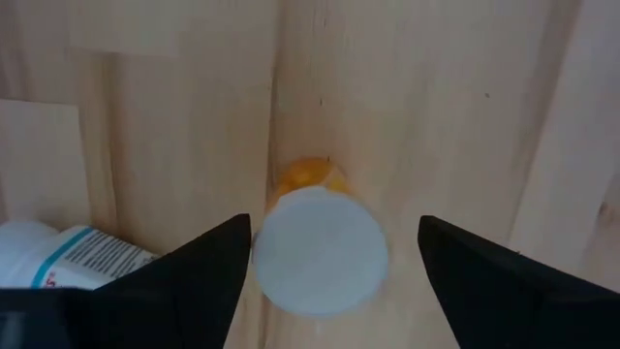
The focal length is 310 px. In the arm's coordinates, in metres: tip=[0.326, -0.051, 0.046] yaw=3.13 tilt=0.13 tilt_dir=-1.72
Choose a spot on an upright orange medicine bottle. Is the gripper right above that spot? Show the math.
Upright orange medicine bottle: pixel (320, 249)
Spot straight below the gripper: (341, 232)
Error right in the picture ≈ -0.007 m
Error up in the picture ≈ -0.001 m
Picture right, in the arm's axes = (cos(yaw), sin(yaw)) = (cos(3.13), sin(3.13)) = (-1.000, 0.012)
Picture up, in the arm's axes = (-sin(yaw), cos(yaw)) = (-0.012, -1.000)
Move = error right × picture right + error up × picture up = -0.007 × (-1.000, 0.012) + (-0.001) × (-0.012, -1.000) = (0.007, 0.001) m
Goal = tip + move = (0.326, -0.051) + (0.007, 0.001) = (0.333, -0.050) m
Distance to move = √(0.007² + 0.001²) = 0.007 m
Lined up (within 0.02 m)? 0.007 < 0.02, so yes
